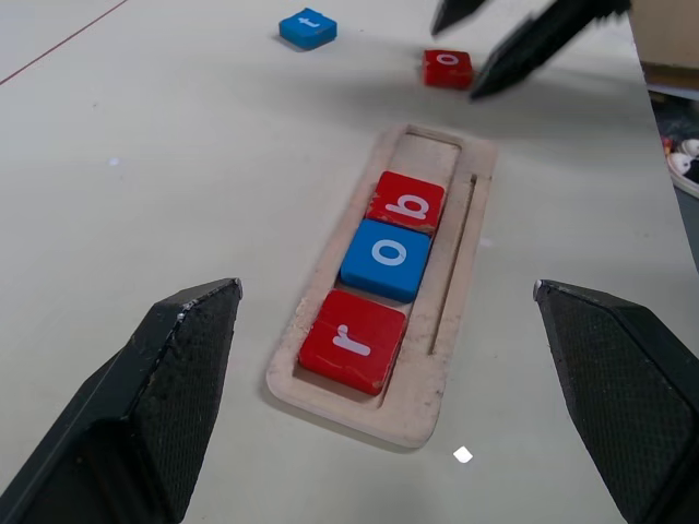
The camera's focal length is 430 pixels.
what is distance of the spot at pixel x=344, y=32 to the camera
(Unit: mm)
300
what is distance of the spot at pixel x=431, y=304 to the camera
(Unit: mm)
166
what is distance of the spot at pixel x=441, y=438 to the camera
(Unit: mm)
139
